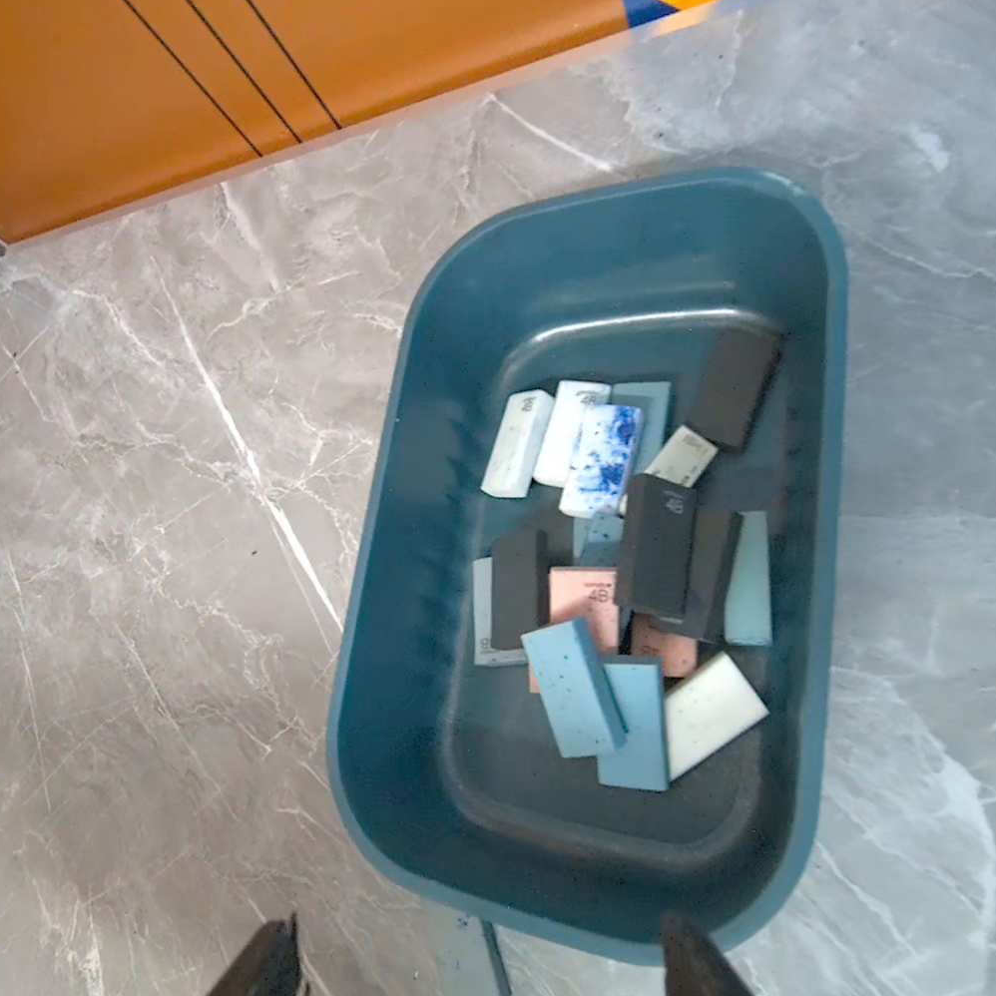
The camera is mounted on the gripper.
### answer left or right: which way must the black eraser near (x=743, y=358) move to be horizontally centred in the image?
left

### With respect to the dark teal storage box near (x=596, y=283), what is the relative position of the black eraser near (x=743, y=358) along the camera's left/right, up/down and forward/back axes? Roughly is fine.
5 cm right; 4 cm down; 2 cm back

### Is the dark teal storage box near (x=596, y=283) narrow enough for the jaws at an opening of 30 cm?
yes

